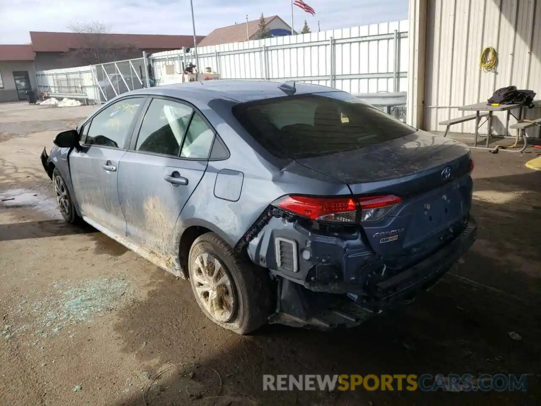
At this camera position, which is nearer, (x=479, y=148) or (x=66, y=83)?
(x=479, y=148)

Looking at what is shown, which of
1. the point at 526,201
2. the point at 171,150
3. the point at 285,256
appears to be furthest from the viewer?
the point at 526,201

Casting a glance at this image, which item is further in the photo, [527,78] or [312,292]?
[527,78]

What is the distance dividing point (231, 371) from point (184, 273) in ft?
2.96

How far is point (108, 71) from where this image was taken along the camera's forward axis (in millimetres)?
24031

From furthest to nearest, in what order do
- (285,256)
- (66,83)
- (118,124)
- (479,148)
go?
(66,83)
(479,148)
(118,124)
(285,256)

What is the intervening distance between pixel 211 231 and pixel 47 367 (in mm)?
1348

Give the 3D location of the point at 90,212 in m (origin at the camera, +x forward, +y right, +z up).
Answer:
(4.47, -1.86, -0.10)

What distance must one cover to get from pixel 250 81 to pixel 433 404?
9.20 feet

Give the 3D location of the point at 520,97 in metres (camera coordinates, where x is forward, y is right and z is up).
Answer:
(7.93, 4.59, 1.95)

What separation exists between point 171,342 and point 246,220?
3.60ft

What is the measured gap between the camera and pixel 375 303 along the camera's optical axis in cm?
238

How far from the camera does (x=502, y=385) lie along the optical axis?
2.45 m

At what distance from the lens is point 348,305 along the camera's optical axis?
256 centimetres

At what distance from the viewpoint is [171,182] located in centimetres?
308

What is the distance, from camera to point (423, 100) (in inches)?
406

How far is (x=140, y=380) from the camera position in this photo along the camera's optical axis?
2.61 m

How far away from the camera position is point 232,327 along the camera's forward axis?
294cm

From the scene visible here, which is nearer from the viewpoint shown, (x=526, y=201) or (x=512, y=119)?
(x=526, y=201)

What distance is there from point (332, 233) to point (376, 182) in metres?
0.35

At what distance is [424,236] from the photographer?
2531mm

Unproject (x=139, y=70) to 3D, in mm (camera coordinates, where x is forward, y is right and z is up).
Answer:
(22438, -6828, 6872)

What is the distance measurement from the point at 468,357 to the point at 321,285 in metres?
1.16
